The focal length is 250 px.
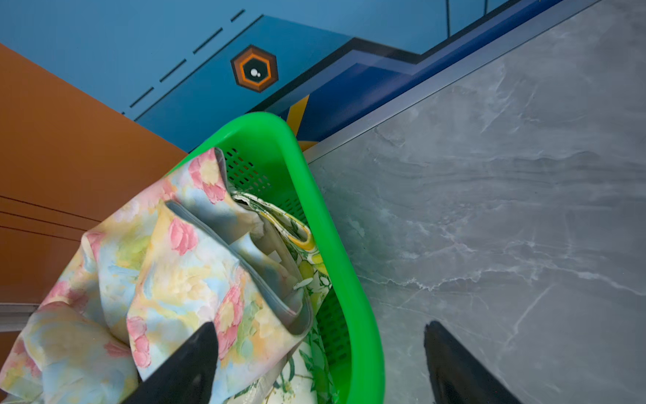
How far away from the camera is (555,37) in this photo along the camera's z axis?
9.00 inches

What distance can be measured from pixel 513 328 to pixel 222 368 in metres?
0.20

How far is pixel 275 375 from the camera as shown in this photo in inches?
6.53

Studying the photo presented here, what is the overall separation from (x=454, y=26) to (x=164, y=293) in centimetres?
36.4

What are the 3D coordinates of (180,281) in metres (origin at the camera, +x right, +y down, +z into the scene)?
(-0.114, 0.058, 0.198)

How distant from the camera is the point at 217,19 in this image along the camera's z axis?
0.20m

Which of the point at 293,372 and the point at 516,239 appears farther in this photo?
the point at 516,239

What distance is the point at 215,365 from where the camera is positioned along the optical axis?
0.09 m

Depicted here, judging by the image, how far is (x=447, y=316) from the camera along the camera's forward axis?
201 millimetres

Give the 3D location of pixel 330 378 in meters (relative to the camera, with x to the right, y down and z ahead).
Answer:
(0.005, 0.120, 0.186)

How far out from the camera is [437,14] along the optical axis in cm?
24.1

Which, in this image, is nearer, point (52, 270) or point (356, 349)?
point (356, 349)

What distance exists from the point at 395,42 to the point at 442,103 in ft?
0.25

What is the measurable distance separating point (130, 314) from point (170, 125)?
0.589 ft

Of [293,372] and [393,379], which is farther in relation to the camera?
[393,379]

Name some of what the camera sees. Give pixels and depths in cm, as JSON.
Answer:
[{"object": "lemon skirt", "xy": [292, 392], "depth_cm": 16.0}, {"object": "floral skirt", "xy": [173, 277], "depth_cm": 19.8}]

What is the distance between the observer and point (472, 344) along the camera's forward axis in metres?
0.19

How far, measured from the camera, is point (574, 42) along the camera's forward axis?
220mm
